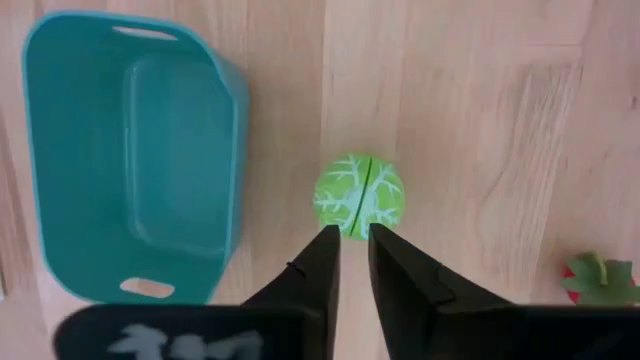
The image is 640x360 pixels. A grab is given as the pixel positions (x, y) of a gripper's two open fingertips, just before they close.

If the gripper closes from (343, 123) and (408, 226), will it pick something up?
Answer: Yes

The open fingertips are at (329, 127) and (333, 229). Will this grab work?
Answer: Yes

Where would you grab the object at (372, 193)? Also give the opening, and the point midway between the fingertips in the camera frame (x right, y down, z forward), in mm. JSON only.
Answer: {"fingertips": [[303, 183], [421, 191]], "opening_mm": 71, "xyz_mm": [24, 4, 196]}

